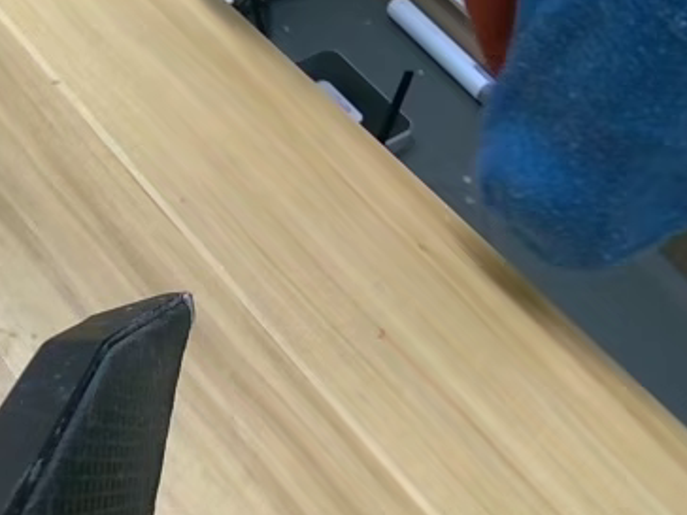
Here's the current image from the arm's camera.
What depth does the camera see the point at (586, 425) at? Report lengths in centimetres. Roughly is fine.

The camera is 24 cm from the point at (586, 425).

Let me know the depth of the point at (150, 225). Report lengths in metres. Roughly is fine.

The camera is 0.28 m from the point at (150, 225).

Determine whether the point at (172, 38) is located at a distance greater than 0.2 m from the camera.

Yep

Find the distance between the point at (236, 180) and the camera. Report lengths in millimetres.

Estimated at 293 mm.

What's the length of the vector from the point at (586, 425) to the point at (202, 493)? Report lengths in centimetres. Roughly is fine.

About 13 cm apart.

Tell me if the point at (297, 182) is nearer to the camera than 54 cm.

Yep

